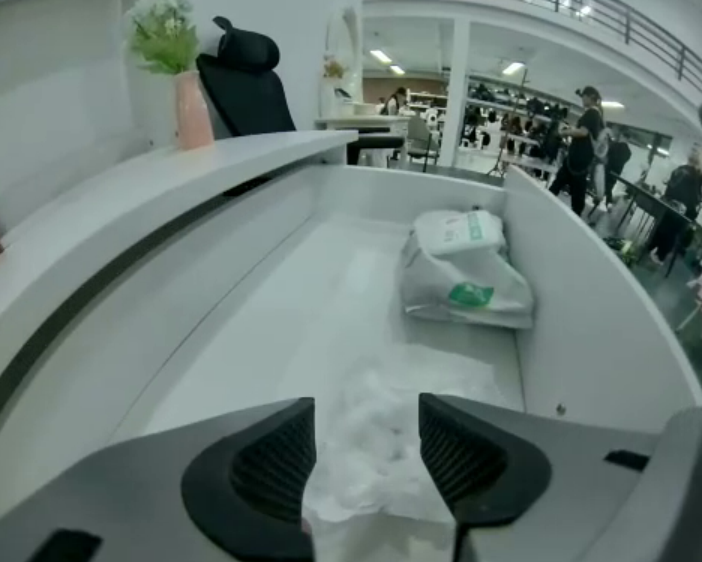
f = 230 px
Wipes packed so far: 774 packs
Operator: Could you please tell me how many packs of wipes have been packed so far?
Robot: 774 packs
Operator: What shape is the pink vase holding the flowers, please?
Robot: Roughly cylindrical
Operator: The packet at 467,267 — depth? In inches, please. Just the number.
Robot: 6.6
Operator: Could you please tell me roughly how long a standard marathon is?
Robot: About 42.2 kilometres
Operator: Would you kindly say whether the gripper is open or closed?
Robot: Open
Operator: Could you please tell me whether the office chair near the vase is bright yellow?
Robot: No, it's black.
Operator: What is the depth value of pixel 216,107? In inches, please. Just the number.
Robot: 18.2
